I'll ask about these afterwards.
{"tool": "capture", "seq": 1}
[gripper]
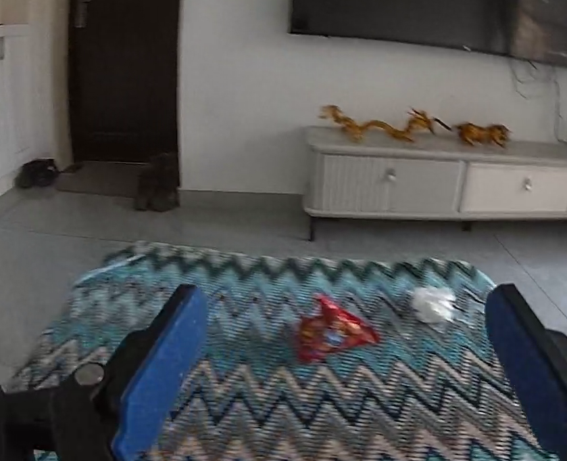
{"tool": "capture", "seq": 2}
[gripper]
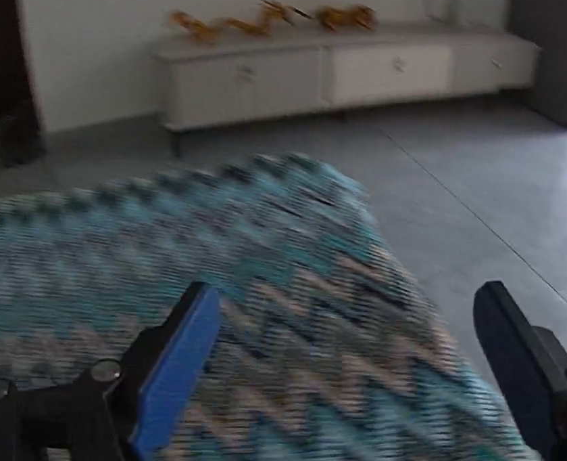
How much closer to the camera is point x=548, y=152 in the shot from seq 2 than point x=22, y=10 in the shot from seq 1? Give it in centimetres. 40 centimeters.
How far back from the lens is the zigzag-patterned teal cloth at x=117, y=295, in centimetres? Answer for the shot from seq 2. 38 centimeters.
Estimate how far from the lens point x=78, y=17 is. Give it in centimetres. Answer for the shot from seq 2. 136 centimeters.
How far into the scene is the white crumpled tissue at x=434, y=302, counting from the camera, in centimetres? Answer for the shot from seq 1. 50 centimeters.
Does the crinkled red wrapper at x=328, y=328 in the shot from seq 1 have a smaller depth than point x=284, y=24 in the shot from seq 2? Yes.
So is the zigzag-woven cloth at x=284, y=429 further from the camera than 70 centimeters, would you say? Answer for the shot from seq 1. No.
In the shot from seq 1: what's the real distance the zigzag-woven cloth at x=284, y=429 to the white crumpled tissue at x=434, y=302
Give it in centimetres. 25 centimeters.
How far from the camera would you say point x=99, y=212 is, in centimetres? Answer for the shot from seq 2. 48 centimeters.
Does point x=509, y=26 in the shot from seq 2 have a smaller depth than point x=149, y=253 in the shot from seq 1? No.
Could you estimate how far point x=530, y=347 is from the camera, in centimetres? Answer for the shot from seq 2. 8 centimeters.
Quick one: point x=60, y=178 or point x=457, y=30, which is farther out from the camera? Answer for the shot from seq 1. Point x=60, y=178.
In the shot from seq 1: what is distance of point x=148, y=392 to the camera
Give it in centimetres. 9 centimeters.
